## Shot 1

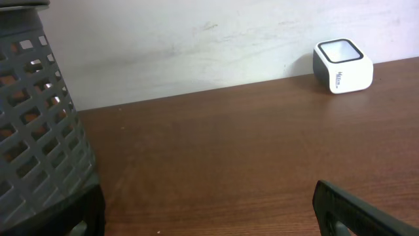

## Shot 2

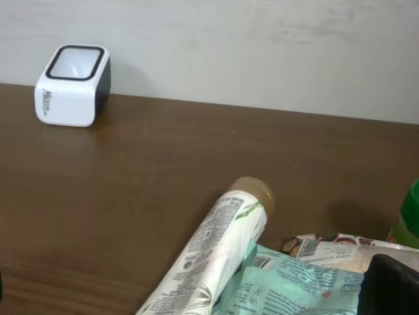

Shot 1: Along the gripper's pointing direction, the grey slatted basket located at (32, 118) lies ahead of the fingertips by 15.9 cm.
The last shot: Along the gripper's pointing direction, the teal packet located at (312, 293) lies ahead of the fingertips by 8.9 cm.
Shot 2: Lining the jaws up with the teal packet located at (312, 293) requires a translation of 8.3 cm right and 10.4 cm down.
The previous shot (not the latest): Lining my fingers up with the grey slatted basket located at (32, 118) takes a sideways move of 21.5 cm left.
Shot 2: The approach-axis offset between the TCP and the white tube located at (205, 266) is 12.4 cm.
